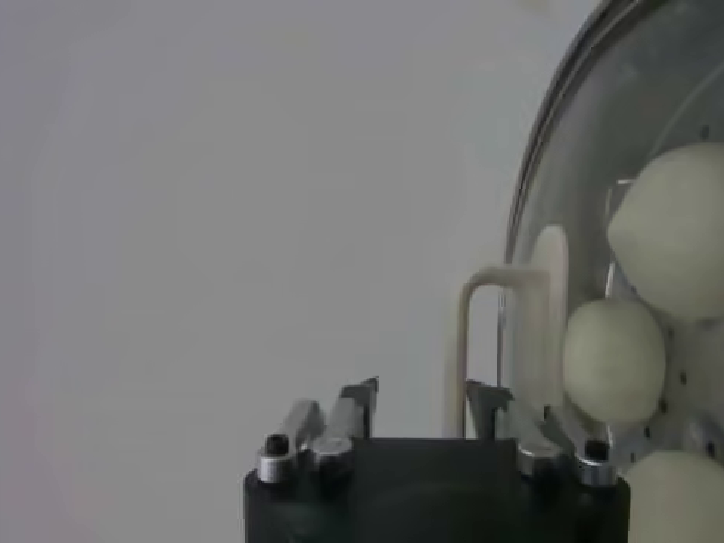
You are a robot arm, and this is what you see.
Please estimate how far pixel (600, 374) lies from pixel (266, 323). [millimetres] 342 millimetres
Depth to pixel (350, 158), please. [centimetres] 50.0 centimetres
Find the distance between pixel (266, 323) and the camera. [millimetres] 509 millimetres
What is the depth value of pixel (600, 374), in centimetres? 25.2 centimetres
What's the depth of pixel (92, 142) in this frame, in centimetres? 50.4 centimetres
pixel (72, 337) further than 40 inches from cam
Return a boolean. False
